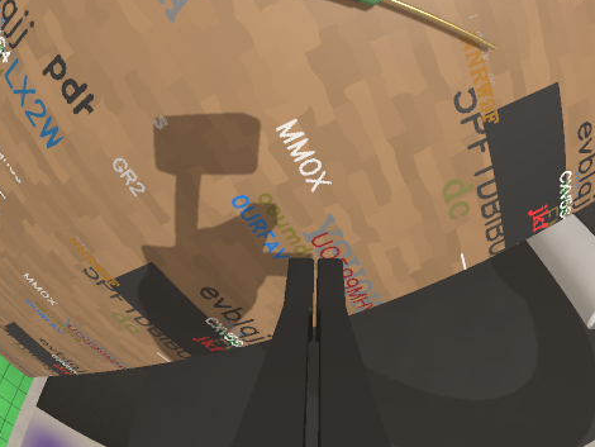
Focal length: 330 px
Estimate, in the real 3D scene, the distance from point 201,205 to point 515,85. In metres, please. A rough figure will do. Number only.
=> 0.21
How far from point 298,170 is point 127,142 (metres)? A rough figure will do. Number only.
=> 0.11
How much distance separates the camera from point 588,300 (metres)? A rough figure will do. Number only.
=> 0.30
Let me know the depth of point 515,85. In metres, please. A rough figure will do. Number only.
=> 0.16
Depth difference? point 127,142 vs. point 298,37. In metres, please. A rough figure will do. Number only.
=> 0.04
